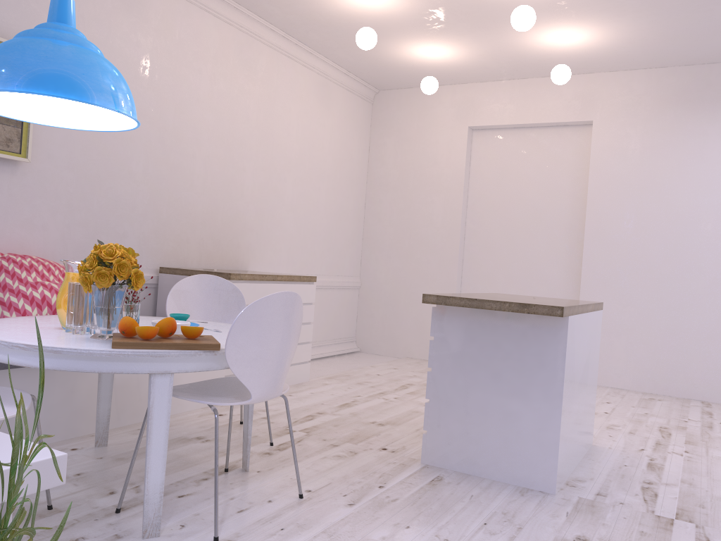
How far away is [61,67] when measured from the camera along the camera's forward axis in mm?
1986

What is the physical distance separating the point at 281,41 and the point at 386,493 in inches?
165

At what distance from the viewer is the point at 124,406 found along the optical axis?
3.35m

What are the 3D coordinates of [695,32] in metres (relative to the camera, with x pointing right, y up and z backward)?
(2.57, 1.83, -4.80)

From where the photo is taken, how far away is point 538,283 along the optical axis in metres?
6.23

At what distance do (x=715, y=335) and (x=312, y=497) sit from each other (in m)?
4.32

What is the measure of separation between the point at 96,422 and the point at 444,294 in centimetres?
177

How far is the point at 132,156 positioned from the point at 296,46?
2152 millimetres

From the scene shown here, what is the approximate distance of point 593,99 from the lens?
5894 mm

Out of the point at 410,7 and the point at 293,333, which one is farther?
the point at 410,7

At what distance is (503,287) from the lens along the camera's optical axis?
6401mm

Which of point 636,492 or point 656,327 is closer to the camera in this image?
point 636,492

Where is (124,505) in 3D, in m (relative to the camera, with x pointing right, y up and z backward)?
(-0.88, -0.88, -2.33)

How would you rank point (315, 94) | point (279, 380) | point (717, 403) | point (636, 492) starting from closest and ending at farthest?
point (279, 380)
point (636, 492)
point (717, 403)
point (315, 94)

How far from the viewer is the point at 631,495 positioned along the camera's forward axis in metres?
2.84

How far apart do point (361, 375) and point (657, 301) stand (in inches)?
107

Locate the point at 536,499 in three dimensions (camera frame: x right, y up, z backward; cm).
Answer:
(77, -99, -271)

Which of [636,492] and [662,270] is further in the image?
[662,270]

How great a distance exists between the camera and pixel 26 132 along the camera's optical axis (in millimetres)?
3479

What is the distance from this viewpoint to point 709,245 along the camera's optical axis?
5401 millimetres

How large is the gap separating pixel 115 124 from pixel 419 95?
15.7 ft

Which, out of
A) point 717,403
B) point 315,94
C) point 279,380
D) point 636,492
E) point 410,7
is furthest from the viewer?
point 315,94

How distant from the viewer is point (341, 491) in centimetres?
263
